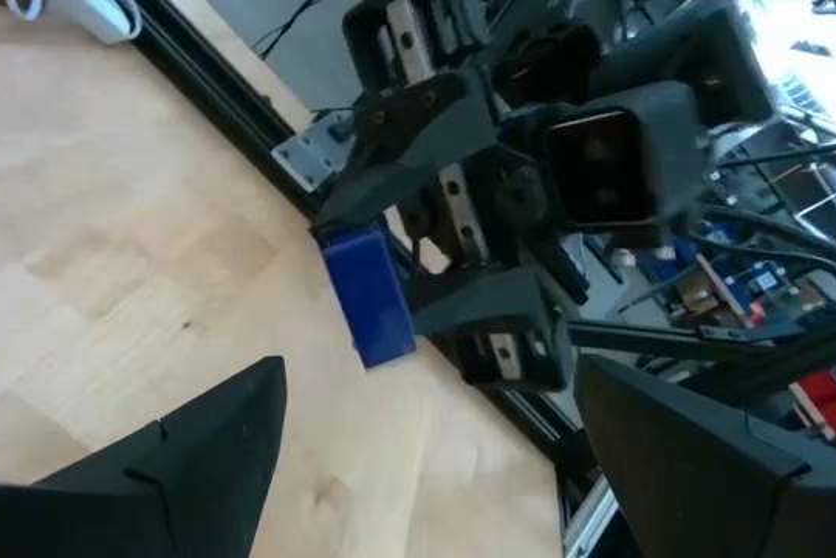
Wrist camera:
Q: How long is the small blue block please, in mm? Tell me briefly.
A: At its longest, the small blue block measures roughly 36 mm.
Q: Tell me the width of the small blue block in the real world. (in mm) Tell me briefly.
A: The real-world width of the small blue block is close to 16 mm.
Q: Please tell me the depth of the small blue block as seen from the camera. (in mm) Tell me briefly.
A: From where the picture was taken, the small blue block is about 131 mm away.
